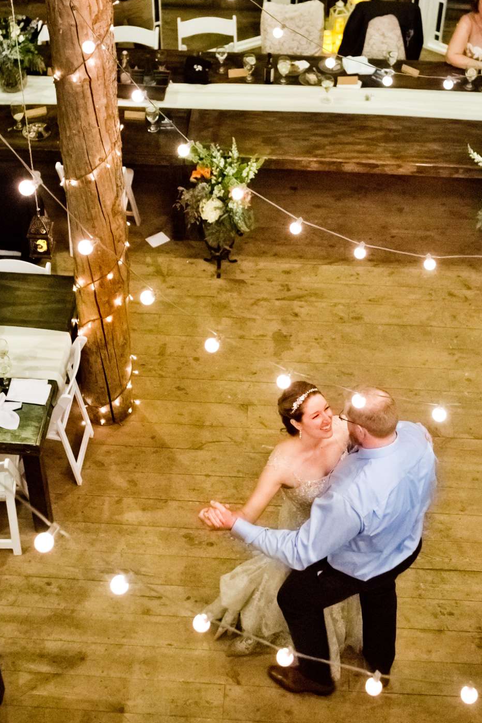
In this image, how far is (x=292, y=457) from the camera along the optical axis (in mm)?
3628

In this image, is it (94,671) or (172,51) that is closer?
(94,671)

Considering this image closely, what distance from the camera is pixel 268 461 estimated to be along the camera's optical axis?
446 centimetres

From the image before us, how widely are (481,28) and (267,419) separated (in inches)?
119

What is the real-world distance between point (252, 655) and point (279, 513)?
618 millimetres

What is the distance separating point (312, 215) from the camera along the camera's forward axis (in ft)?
20.9

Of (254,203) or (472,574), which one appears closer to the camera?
(472,574)

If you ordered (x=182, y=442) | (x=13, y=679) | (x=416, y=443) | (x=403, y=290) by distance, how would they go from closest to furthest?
(x=416, y=443)
(x=13, y=679)
(x=182, y=442)
(x=403, y=290)

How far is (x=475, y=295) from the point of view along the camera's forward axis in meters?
5.83

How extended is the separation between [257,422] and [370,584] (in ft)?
5.35

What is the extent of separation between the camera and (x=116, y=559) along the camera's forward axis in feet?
14.6

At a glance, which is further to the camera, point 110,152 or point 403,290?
point 403,290

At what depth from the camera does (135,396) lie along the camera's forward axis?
5.20 meters

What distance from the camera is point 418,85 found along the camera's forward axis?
599 centimetres

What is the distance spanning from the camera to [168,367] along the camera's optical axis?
5.35 meters

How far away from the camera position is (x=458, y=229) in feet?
20.8

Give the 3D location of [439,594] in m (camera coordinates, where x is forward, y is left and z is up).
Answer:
(4.33, -0.90, -1.05)

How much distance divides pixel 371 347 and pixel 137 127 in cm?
196

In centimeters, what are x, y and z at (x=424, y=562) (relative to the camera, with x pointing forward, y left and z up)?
(445, -85, -93)

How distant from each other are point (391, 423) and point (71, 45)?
6.64ft

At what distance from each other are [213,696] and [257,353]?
2.04 meters

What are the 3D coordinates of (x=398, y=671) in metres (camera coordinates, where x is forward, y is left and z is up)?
(4.07, -0.67, -1.31)

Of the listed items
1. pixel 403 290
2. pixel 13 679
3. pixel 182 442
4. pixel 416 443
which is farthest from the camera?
pixel 403 290
